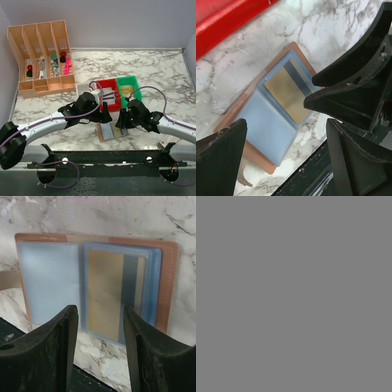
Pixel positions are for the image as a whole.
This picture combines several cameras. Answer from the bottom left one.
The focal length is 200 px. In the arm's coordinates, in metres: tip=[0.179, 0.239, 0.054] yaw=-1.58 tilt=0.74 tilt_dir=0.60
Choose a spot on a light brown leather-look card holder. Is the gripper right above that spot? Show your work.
Light brown leather-look card holder: pixel (169, 283)
Spot straight below the gripper: (117, 297)
Error right in the picture ≈ 0.044 m
Error up in the picture ≈ 0.016 m
Picture right, in the arm's axes = (cos(yaw), sin(yaw)) = (cos(-1.58), sin(-1.58)) = (-0.009, -1.000)
Picture up, in the arm's axes = (-sin(yaw), cos(yaw)) = (1.000, -0.009)
Move = error right × picture right + error up × picture up = 0.044 × (-0.009, -1.000) + 0.016 × (1.000, -0.009) = (0.016, -0.044) m
Target = tip + move = (0.179, 0.239) + (0.016, -0.044) = (0.195, 0.195) m
Length of the move = √(0.016² + (-0.044)²) = 0.047 m
Lined up (within 0.02 m)? 0.047 ≥ 0.02, so no
